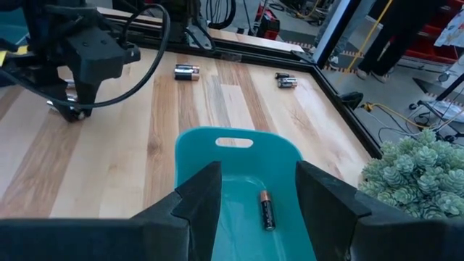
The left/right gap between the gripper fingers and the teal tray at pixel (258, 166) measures 0.8 in to the right.
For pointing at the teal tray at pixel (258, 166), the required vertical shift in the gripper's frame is down.
